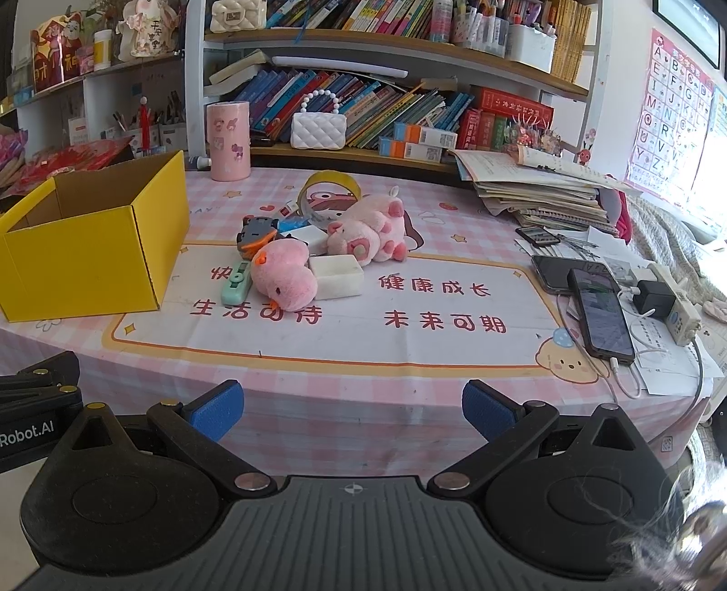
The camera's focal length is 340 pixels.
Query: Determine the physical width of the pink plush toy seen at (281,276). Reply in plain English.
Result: The real-world width of the pink plush toy seen at (281,276) is close to 5.9 centimeters.
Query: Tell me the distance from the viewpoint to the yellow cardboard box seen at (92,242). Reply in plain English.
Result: By my estimate, the yellow cardboard box seen at (92,242) is 25.1 centimeters from the camera.
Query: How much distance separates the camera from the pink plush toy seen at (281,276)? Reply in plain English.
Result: In this image, the depth of the pink plush toy seen at (281,276) is roughly 31.6 centimeters.
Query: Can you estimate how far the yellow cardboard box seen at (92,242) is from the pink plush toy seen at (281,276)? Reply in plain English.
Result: The 3D distance between the pink plush toy seen at (281,276) and the yellow cardboard box seen at (92,242) comes to 19.6 centimeters.
